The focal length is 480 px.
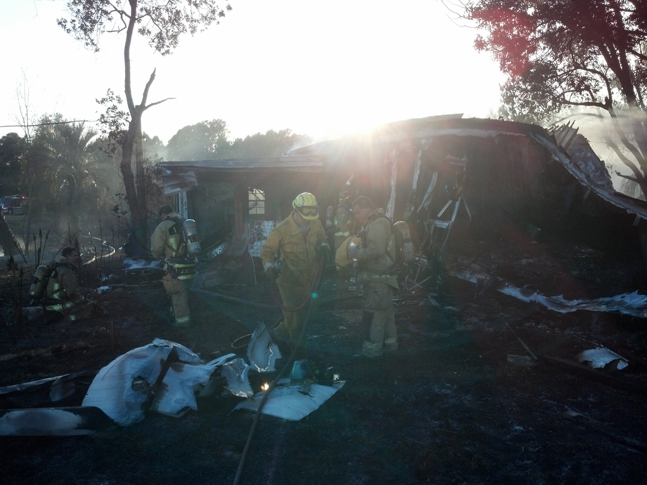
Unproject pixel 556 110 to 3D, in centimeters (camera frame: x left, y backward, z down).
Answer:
(-779, -1596, -440)

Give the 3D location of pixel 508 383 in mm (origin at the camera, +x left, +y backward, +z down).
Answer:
(-2058, -5309, 1560)

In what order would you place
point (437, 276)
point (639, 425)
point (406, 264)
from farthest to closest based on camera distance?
point (437, 276)
point (406, 264)
point (639, 425)

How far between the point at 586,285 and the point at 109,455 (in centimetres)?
683

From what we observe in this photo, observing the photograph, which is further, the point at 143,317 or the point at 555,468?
the point at 143,317

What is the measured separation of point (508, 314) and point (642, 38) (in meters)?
8.29

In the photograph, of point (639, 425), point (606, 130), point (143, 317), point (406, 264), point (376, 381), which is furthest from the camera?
point (606, 130)

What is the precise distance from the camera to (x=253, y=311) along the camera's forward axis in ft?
29.3

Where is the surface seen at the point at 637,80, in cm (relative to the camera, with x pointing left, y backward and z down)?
(-926, -1412, -478)

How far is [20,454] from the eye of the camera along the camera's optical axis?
12.7 ft

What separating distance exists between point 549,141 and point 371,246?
5.43 metres

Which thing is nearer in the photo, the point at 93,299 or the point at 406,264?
the point at 406,264

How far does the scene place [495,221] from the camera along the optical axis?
10.8 m

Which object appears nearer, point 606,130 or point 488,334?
point 488,334

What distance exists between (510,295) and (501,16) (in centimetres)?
799

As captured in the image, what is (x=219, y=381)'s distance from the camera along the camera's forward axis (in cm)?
479

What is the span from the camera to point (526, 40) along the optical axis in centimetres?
1278

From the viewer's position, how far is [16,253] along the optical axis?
18469 mm

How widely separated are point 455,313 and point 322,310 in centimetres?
238

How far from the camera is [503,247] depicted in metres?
9.88

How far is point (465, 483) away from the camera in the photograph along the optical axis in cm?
344

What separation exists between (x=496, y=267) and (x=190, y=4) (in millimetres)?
14301

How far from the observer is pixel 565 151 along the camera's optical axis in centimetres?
953
